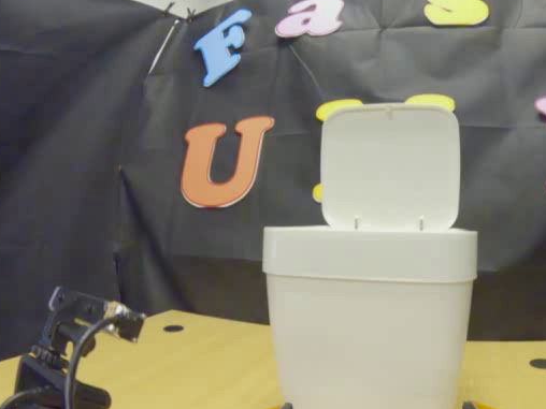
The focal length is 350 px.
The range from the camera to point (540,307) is 53.3 centimeters.
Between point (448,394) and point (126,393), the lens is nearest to point (448,394).
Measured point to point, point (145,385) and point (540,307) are 81.3 centimeters apart.
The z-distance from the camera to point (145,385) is 50.1 centimeters.
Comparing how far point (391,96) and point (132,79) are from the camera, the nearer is point (391,96).
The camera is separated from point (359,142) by 45.7 centimeters.
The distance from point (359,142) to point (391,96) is 43.0 centimeters.
